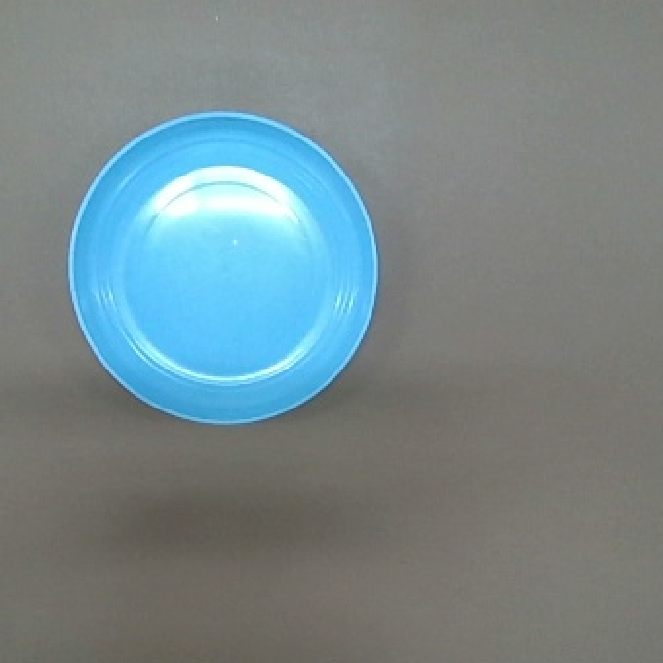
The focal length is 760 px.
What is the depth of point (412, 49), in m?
0.479
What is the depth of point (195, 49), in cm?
47.3
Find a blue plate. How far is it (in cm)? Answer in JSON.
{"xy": [225, 270], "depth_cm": 50.2}
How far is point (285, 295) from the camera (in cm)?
50.7
